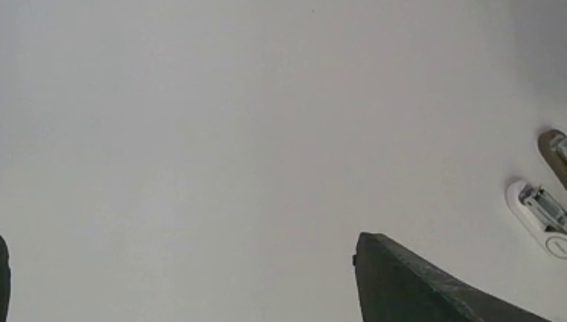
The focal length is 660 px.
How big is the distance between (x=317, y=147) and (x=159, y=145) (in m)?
0.113

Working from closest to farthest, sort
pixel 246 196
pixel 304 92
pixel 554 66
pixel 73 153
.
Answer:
pixel 73 153 < pixel 246 196 < pixel 304 92 < pixel 554 66

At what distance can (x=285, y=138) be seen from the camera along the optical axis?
44.4 centimetres

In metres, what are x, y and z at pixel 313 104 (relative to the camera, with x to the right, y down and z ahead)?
(0.019, -0.039, 0.463)

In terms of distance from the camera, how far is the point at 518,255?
1.667 feet

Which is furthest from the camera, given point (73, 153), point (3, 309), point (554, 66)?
point (554, 66)

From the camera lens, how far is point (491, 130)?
0.536m

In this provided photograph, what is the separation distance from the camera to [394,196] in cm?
47.1

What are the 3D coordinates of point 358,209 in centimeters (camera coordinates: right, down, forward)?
(4.9, 3.3, 45.4)

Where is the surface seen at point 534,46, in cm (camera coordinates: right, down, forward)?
(20.9, -9.7, 59.1)

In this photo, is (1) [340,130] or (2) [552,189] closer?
(1) [340,130]

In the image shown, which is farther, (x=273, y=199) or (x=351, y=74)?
(x=351, y=74)

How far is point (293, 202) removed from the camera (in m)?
0.432

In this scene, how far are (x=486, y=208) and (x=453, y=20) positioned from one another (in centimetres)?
15.6

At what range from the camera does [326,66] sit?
18.87 inches

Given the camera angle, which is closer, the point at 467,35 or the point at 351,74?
the point at 351,74

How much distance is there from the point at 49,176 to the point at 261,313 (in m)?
0.149

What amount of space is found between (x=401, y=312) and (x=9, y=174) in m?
0.287

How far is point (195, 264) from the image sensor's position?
15.19 inches

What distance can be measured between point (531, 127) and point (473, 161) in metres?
0.075

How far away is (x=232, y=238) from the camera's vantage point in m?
0.403

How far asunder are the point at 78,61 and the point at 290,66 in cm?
14.9

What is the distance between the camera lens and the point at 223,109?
16.86 inches
